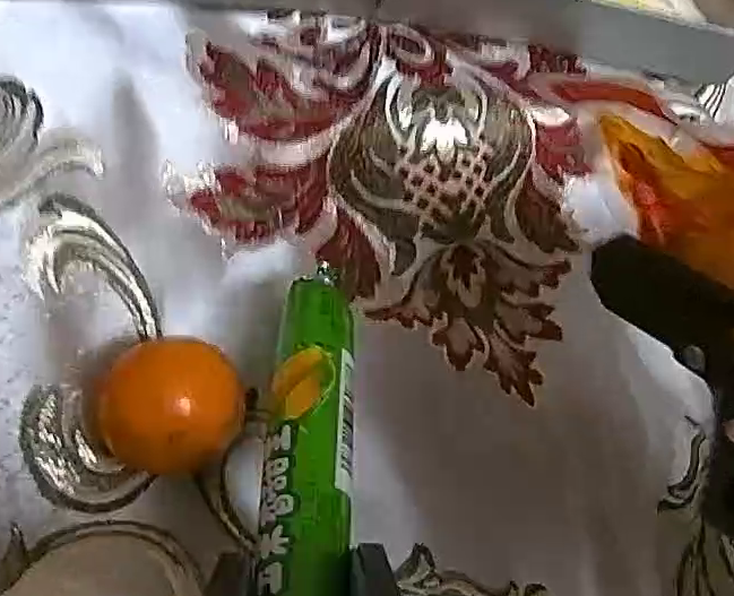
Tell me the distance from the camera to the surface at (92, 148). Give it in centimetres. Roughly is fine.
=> 20 cm, roughly.
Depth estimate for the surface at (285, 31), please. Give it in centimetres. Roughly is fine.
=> Around 25 cm.
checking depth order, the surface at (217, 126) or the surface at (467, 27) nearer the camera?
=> That's the surface at (217, 126).
